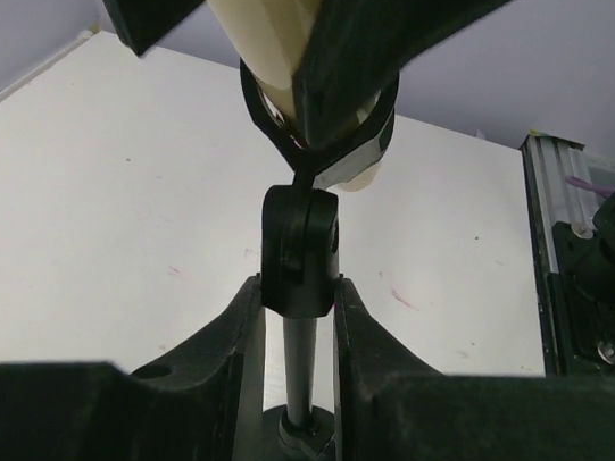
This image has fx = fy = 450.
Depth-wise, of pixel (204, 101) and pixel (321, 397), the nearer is pixel (321, 397).
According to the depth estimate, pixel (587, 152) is 71.2 cm from the camera.
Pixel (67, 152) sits 53.9 cm from the camera.
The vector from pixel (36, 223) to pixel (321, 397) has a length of 33.9 cm.
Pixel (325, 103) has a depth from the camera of 6.4 cm.
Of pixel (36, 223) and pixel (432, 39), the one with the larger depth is pixel (36, 223).
